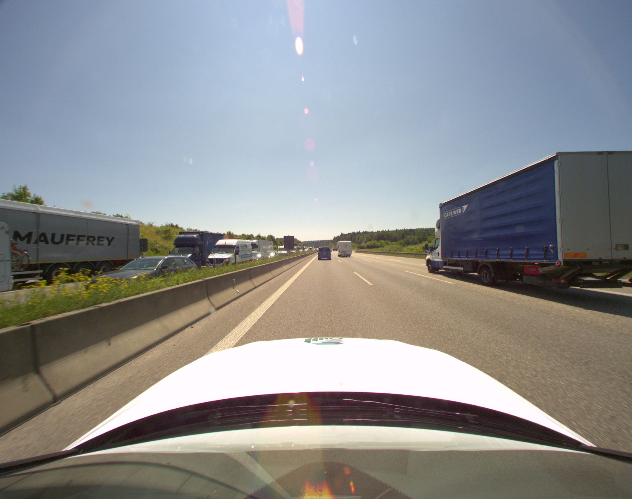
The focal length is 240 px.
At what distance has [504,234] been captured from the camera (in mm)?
8197

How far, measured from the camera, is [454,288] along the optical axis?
337 inches

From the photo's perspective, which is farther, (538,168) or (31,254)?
(31,254)

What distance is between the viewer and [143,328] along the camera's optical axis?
3701 mm

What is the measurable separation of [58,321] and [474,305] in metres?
7.67

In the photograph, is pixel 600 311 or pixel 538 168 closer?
pixel 600 311

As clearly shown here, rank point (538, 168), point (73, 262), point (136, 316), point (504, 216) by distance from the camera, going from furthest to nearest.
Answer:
point (73, 262), point (504, 216), point (538, 168), point (136, 316)

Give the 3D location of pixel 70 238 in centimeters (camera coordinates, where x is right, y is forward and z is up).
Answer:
(-1375, 1302, 50)

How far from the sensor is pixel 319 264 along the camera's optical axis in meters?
22.4

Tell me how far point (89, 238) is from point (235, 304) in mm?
14150

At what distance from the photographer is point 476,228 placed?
972cm

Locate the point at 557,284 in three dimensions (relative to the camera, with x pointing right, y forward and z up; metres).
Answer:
(6.87, 6.85, -1.03)

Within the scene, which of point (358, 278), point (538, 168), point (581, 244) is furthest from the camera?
point (358, 278)

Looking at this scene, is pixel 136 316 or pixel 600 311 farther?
pixel 600 311

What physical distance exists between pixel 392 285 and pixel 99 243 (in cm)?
1768

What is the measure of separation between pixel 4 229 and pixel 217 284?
792cm

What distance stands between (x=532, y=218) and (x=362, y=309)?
19.5 ft

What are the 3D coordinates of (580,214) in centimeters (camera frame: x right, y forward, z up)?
(633, 575, 81)

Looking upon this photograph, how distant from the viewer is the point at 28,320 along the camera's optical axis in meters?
2.39

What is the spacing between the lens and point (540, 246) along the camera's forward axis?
680 cm

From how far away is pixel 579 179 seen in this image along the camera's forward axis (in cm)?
577

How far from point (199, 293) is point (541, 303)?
8.55m

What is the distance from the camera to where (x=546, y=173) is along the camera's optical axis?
6631 mm
